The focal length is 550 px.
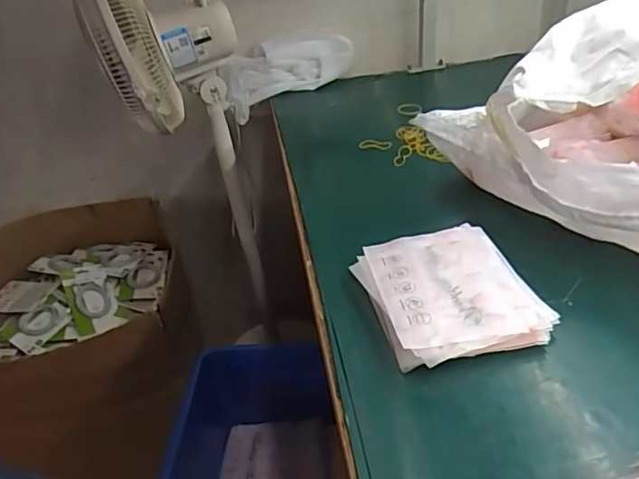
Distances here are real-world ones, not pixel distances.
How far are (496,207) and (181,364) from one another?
67.4 cm

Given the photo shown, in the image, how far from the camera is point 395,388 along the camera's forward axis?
21.51 inches

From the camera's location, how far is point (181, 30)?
3.139 feet

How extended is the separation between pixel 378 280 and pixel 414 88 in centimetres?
79.4

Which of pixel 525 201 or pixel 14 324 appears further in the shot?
pixel 14 324

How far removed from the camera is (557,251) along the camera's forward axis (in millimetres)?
682

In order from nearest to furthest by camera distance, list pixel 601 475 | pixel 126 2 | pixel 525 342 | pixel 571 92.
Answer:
1. pixel 601 475
2. pixel 525 342
3. pixel 571 92
4. pixel 126 2

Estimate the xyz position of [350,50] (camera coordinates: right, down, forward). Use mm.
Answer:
(74, -448, 1298)

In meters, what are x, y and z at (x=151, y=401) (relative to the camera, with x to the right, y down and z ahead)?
(-0.330, 0.318, 1.083)

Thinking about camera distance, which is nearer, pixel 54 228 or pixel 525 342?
pixel 525 342

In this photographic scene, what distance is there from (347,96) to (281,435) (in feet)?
2.758

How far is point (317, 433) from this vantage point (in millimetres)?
1348

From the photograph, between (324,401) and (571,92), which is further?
(324,401)

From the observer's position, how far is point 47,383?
1039 millimetres

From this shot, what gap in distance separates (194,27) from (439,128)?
57.1 cm

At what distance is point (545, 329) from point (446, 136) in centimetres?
33.4

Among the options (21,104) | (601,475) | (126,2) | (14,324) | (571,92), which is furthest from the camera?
(21,104)

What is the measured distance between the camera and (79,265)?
4.531 ft

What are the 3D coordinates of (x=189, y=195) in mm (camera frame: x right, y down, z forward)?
(-323, -110, 1371)

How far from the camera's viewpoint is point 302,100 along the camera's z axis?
1244 millimetres

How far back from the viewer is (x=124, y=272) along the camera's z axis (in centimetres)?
136.9

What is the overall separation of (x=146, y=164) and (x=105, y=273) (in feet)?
0.931

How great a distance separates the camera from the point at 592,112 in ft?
2.686
